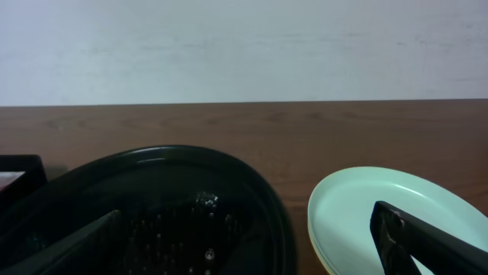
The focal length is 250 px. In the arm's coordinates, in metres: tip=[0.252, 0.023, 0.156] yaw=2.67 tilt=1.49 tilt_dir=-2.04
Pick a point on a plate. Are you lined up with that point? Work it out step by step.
Plate: pixel (346, 194)
Spot straight below the gripper: below the image
Gap right in the image ≈ 0.124 m
Gap up in the image ≈ 0.173 m
Image right, in the arm's axes = (cos(yaw), sin(yaw)) = (cos(2.67), sin(2.67)) = (-0.891, 0.454)
Image up, in the arm's axes = (-sin(yaw), cos(yaw)) = (-0.454, -0.891)
Move = gap right × image right + gap up × image up = 0.124 × (-0.891, 0.454) + 0.173 × (-0.454, -0.891) = (-0.189, -0.098) m
Target = tip + move = (0.252, 0.023) + (-0.189, -0.098) = (0.063, -0.075) m
Length of the move = √((-0.189)² + (-0.098)²) = 0.213 m
Lined up (within 0.02 m)? 0.213 ≥ 0.02, so no
